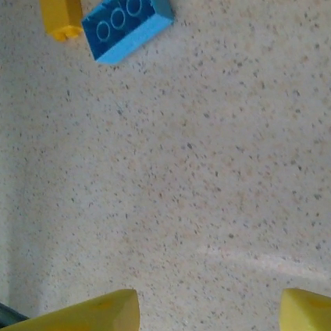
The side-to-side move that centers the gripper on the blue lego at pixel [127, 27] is 0.05 meters left.
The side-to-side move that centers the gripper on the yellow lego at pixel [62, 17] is 0.11 meters left.
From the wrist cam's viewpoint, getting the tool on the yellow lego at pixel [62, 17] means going up.
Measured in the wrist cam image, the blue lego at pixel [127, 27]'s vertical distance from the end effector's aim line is 0.08 meters up.
